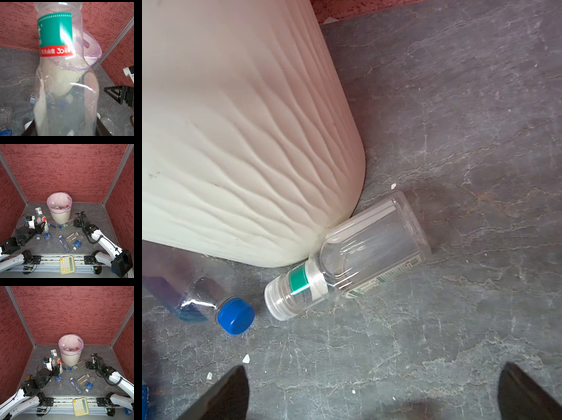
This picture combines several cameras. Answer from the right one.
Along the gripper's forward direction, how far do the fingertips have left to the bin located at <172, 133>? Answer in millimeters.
Around 73 mm to go.

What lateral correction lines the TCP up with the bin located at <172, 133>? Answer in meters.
Close to 0.091 m to the left.

